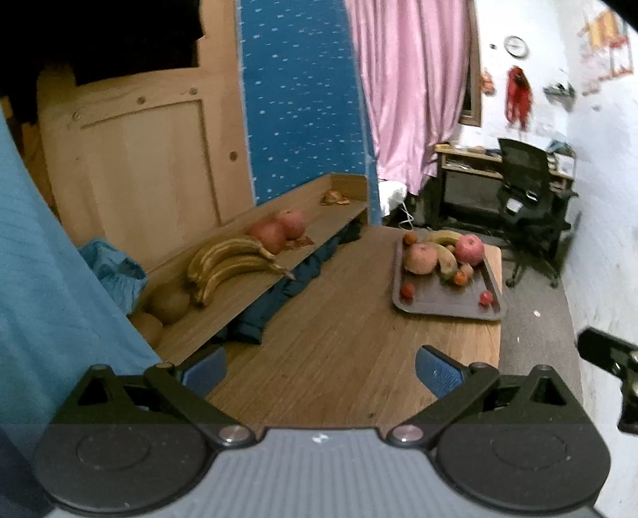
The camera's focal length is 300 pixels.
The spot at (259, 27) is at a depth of 422 mm.
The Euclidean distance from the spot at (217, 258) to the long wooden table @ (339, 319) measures 220 mm.
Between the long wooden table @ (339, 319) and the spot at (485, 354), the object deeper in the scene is the long wooden table @ (339, 319).
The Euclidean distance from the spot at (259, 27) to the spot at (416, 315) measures 622 mm.
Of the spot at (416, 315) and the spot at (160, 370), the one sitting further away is the spot at (416, 315).
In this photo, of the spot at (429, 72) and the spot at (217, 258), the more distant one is the spot at (429, 72).
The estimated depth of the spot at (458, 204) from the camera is 2539 mm.
